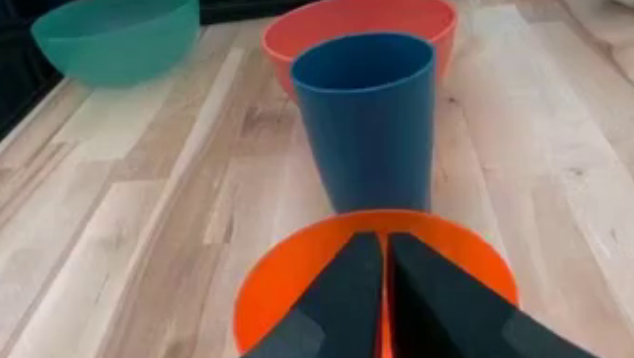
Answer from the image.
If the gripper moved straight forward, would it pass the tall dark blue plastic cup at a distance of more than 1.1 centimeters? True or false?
true

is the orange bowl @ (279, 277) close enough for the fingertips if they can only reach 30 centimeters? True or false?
true

